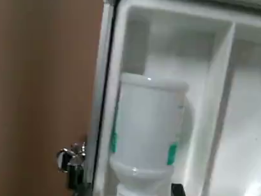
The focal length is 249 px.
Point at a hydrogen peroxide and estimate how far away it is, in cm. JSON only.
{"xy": [147, 130], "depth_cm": 15.1}
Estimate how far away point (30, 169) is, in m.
0.28
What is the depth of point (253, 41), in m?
0.18
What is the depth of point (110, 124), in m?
0.16
